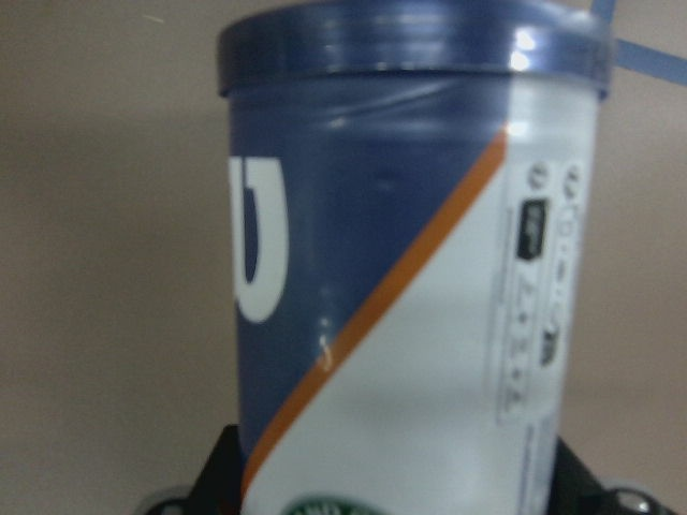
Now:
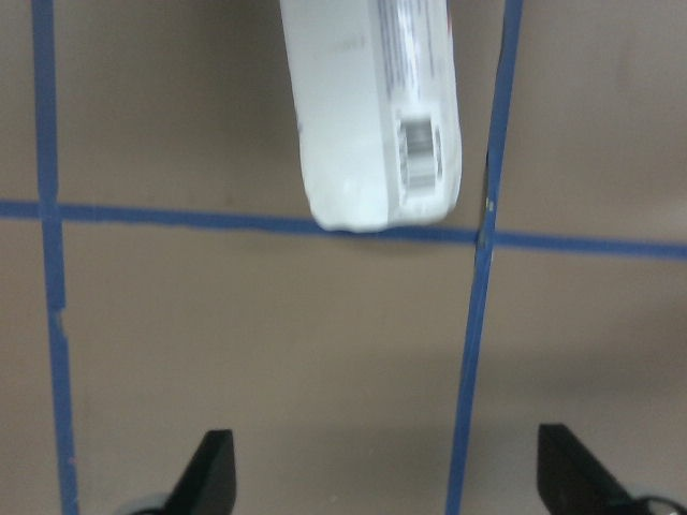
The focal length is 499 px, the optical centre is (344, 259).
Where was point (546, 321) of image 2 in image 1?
out of view
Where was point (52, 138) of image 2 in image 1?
out of view
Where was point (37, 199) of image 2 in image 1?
out of view
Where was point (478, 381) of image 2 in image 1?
out of view
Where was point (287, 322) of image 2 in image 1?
out of view
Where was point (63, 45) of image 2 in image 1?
out of view
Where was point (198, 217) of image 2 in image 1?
out of view
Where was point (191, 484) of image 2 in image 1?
on the gripper
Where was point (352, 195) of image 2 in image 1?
out of view
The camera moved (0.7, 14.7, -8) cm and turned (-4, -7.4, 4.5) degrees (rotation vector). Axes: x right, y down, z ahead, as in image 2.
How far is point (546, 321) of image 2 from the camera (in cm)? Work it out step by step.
Match in image 1: out of view, so can't triangulate
Depth ≈ 31.3 cm
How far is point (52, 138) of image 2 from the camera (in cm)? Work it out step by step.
Match in image 1: out of view, so can't triangulate
Depth ≈ 25.2 cm
